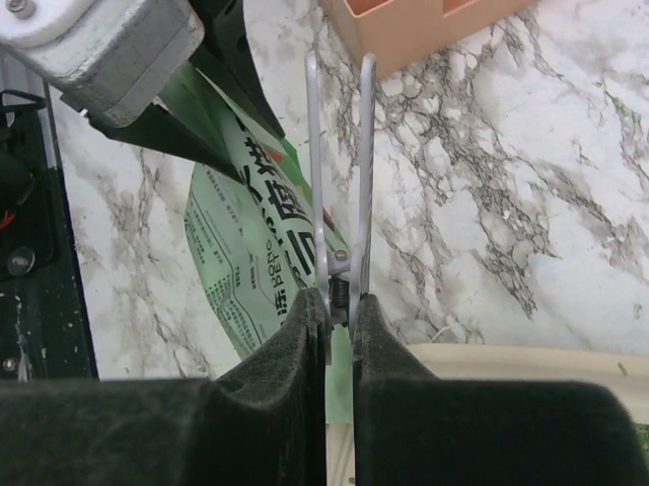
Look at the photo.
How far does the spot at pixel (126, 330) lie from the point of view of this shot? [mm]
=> about 427 millimeters
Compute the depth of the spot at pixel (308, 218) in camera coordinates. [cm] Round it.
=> about 24 centimeters
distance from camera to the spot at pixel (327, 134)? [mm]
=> about 438 millimeters
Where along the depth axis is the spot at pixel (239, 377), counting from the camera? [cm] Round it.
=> about 8 centimeters
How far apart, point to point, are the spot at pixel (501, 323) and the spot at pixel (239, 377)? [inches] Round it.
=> about 13 inches
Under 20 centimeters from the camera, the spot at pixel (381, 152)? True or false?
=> false
